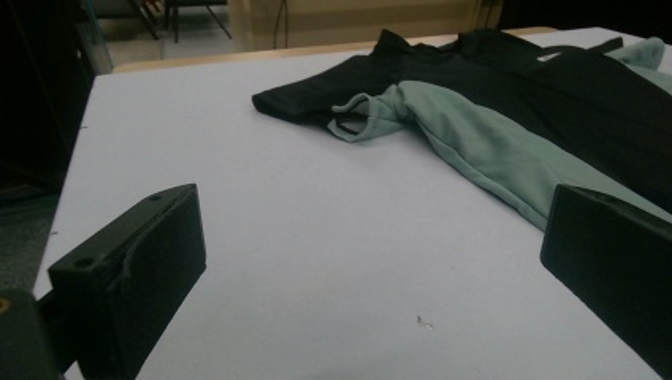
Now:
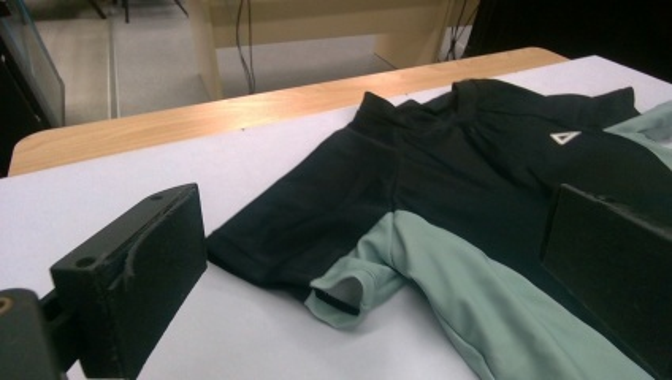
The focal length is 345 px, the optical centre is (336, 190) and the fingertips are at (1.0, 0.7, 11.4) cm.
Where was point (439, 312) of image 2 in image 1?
[426, 125]
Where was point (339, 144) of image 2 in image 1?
[358, 62]
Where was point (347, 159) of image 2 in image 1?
[364, 67]
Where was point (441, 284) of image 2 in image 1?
[427, 106]
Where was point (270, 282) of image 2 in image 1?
[302, 114]
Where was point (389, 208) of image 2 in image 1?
[394, 83]
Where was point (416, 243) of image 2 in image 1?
[411, 89]
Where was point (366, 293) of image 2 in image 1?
[372, 107]
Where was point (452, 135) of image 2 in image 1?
[452, 56]
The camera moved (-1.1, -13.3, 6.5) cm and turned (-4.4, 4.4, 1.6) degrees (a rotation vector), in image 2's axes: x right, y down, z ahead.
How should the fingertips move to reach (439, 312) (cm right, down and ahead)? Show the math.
Match in image 1: (426, 125)
Lens distortion: small
With the camera's turn undone = (426, 125) rotated by (4.4, -4.4, -1.6) degrees = (397, 96)
Shift in y = 96 - 312 = -216 px
Pixels from centre = 96 - 190 = -94 px
Depth = (focal length * move down - pixels from centre * move ahead) / shift = (345 * (-13.3) - (-94) * 6.5) / (-216) = (-4588.5 - (-611)) / (-216) = -3977.5 / (-216) = 18.4 cm
Right of the camera = (x - centre x) * depth / focal length = (439 - 336) * 18.4 / 345 = 5.5 cm
Down from the camera = (y - centre y) * depth / focal length = (312 - 190) * 18.4 / 345 = 6.5 cm
From the fingertips = (right, down, depth) - fingertips = (5.5, 6.5, 18.4) - (1.0, 0.7, 11.4) = (4.5, 5.8, 7.0) cm
Between the fingers? no
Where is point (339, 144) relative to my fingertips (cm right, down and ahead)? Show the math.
Match in image 1: (358, 62)
Lens distortion: small
With the camera's turn undone = (358, 62) rotated by (4.4, -4.4, -1.6) degrees = (328, 31)
Shift in y = 31 - 144 = -113 px
Pixels from centre = 31 - 190 = -159 px
Depth = (focal length * move down - pixels from centre * move ahead) / shift = (345 * (-13.3) - (-159) * 6.5) / (-113) = (-4588.5 - (-1033.5)) / (-113) = -3555 / (-113) = 31.5 cm
Right of the camera = (x - centre x) * depth / focal length = (339 - 336) * 31.5 / 345 = 0.3 cm
Down from the camera = (y - centre y) * depth / focal length = (144 - 190) * 31.5 / 345 = -4.2 cm
From the fingertips = (right, down, depth) - fingertips = (0.3, -4.2, 31.5) - (1.0, 0.7, 11.4) = (-0.7, -4.9, 20.1) cm
Between the fingers? no
